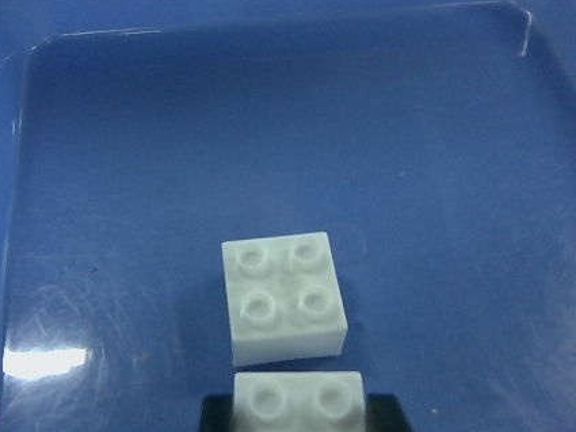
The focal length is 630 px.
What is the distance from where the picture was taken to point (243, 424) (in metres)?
0.151

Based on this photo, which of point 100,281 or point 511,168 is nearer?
point 100,281

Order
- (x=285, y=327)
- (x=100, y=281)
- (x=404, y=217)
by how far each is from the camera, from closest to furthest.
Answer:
(x=285, y=327), (x=100, y=281), (x=404, y=217)

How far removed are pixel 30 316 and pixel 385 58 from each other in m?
0.169

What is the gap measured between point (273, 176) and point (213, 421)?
10.4 centimetres

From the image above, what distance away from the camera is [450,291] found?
0.204 meters

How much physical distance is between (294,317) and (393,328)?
3.7 cm

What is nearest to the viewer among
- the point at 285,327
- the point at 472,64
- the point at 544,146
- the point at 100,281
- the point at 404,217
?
the point at 285,327

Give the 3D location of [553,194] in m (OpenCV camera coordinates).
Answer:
(0.093, -0.008, 0.228)

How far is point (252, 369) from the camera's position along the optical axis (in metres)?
0.184

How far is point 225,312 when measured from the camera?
19.5 cm

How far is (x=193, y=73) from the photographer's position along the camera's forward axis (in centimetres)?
25.3

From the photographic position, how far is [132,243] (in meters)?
0.208

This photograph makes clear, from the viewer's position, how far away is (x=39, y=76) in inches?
9.73

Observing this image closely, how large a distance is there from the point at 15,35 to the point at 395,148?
0.513 ft

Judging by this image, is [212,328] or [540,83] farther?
[540,83]

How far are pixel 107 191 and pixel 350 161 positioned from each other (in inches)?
3.45

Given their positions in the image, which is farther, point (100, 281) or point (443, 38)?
point (443, 38)

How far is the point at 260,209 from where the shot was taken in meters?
0.218

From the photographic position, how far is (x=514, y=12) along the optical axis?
28.2cm

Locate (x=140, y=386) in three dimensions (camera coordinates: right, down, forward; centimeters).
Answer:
(-4.3, 4.9, 18.1)

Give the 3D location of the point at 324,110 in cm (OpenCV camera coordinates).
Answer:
(1.4, -4.1, 24.5)

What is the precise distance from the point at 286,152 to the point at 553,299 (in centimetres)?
10.2
